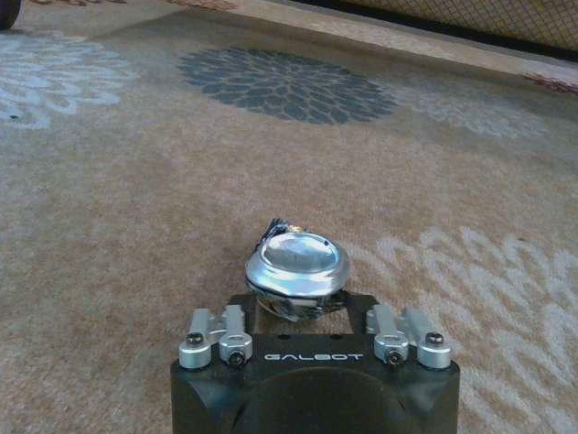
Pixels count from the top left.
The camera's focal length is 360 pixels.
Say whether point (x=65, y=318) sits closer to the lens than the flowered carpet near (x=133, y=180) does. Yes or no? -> Yes
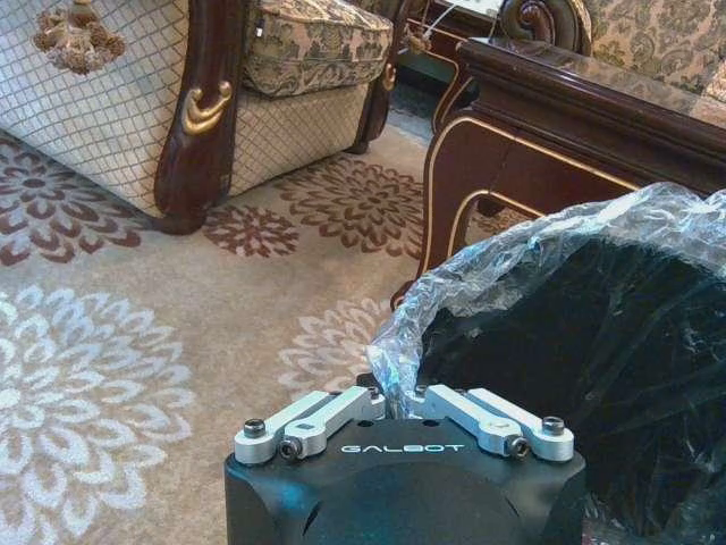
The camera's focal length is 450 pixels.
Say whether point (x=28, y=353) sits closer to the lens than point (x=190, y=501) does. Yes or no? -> No
